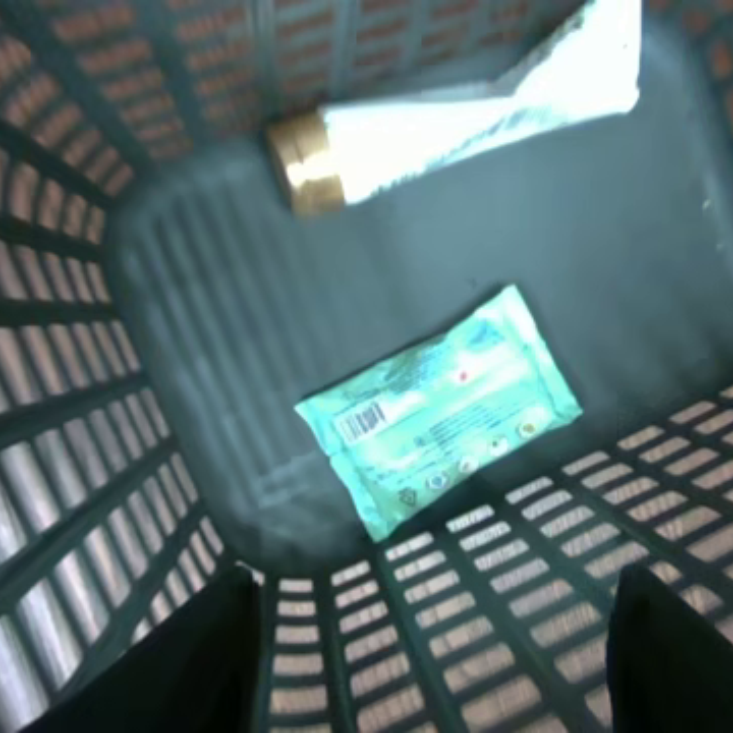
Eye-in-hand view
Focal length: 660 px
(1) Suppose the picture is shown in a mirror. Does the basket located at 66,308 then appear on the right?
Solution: yes
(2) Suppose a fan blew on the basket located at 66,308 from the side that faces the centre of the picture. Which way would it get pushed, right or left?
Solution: left
